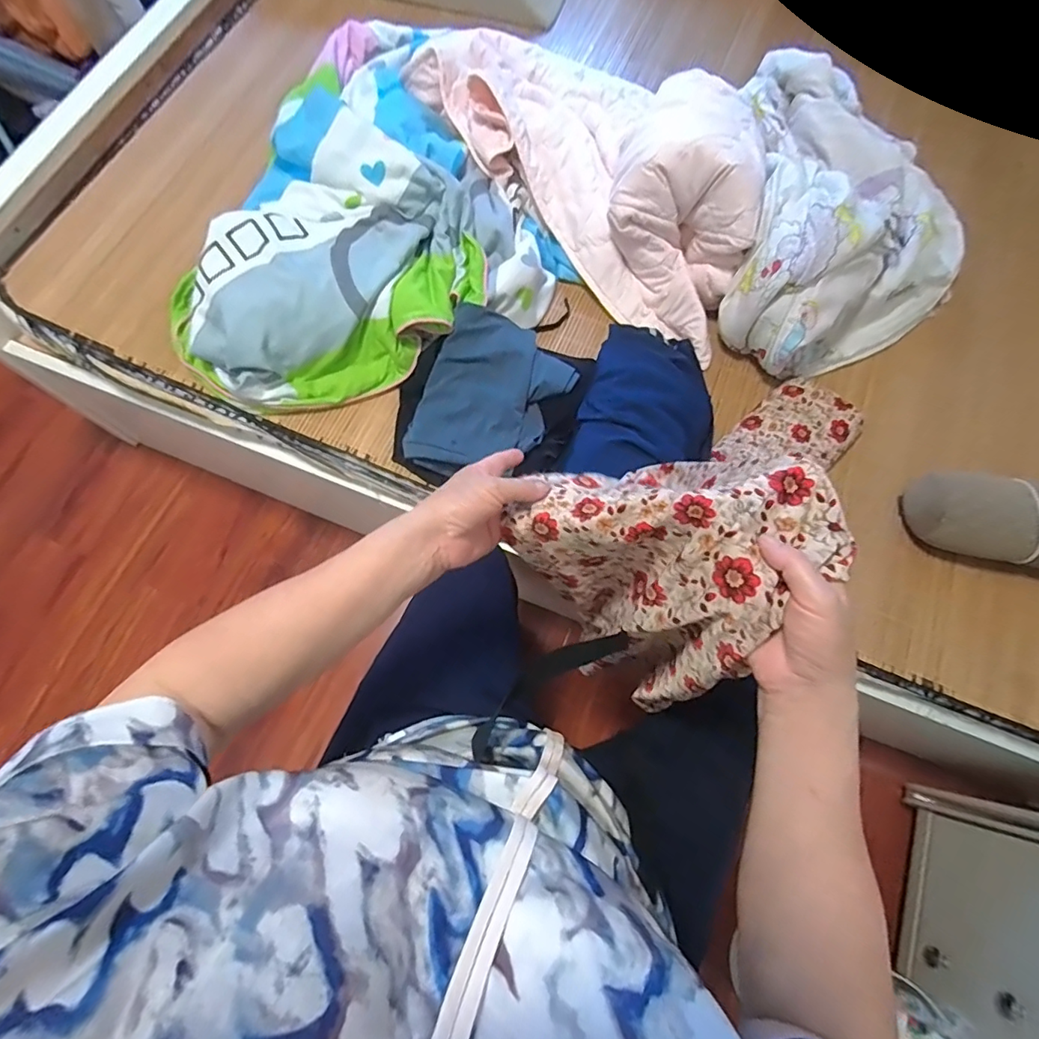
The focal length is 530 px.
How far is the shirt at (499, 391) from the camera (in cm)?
75.6
